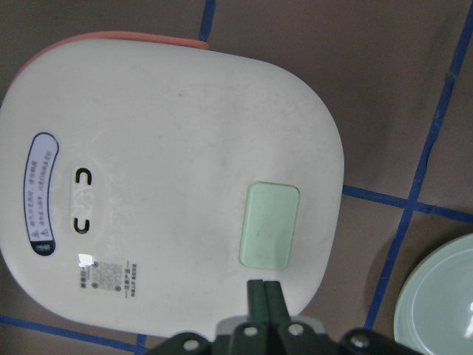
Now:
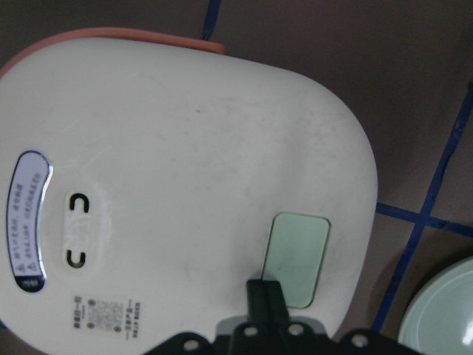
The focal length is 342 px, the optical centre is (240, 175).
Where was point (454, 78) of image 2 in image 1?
[432, 72]
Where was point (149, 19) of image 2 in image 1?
[149, 28]
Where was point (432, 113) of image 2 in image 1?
[413, 105]
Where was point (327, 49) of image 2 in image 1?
[314, 50]
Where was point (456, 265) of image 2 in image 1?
[444, 246]
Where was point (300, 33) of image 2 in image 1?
[288, 36]
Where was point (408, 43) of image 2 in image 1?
[387, 41]
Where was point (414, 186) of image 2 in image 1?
[400, 174]
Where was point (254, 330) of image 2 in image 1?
on the gripper
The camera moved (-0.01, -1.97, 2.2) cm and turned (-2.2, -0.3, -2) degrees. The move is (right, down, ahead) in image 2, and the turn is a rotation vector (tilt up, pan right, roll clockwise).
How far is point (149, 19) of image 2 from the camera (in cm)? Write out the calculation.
Match in image 1: (149, 28)
Lens distortion: small
With the camera's turn undone = (149, 28) rotated by (2.2, 0.3, 2) degrees = (155, 9)
Shift in y = 9 − 19 = -10 px
Pixels from centre = 9 − 175 = -166 px
Depth = (focal length × move down − pixels from centre × move ahead) / shift = (342 × (-1.97) − (-166) × 2.2) / (-10) = (-673.74 − (-365.2)) / (-10) = -308.54 / (-10) = 30.9 cm
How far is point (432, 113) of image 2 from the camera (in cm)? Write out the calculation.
Match in image 1: (413, 105)
Lens distortion: small
With the camera's turn undone = (413, 105) rotated by (2.2, 0.3, 2) degrees = (419, 97)
Shift in y = 97 − 113 = -16 px
Pixels from centre = 97 − 175 = -78 px
Depth = (focal length × move down − pixels from centre × move ahead) / shift = (342 × (-1.97) − (-78) × 2.2) / (-16) = (-673.74 − (-171.6)) / (-16) = -502.14 / (-16) = 31.4 cm
